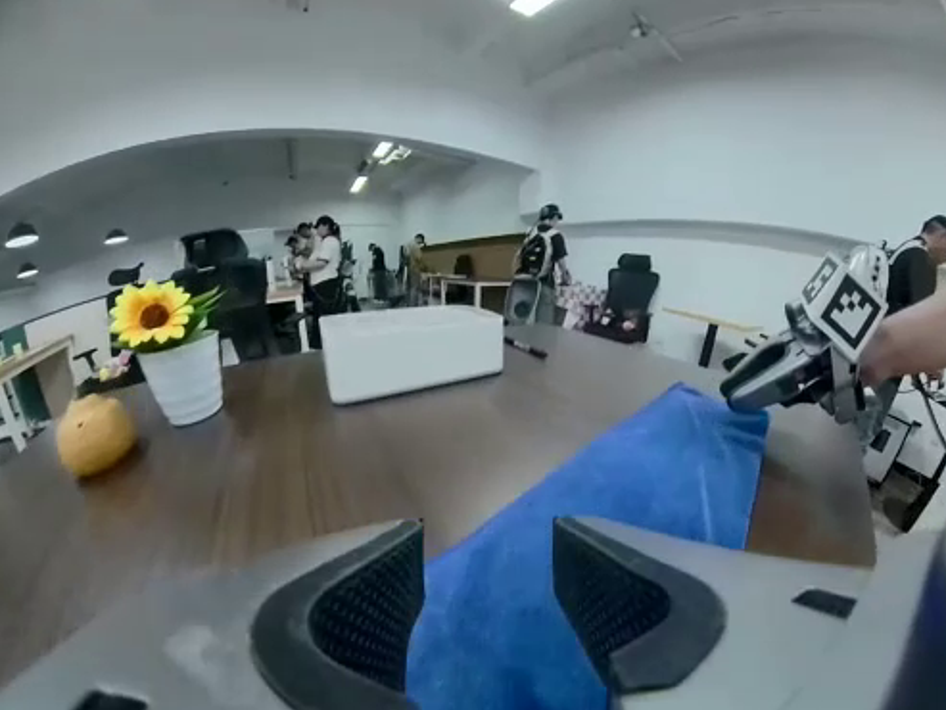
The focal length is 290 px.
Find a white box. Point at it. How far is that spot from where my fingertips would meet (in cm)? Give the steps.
Where the fingertips would meet: pixel (509, 513), depth: about 11.0 cm
White box: pixel (378, 354), depth: about 34.2 cm
Ahead = object depth - fingertip depth = 34.2 - 11.0 = 23.2 cm
Right of the fingertips: about -14.4 cm
Down from the fingertips: about -8.5 cm
Distance = sqrt(ahead^2 + right^2 + down^2) = sqrt(23.2^2 + (-14.4)^2 + (-8.5)^2) = 28.6 cm
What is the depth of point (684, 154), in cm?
179.6
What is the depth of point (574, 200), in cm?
279.8
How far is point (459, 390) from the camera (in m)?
0.392
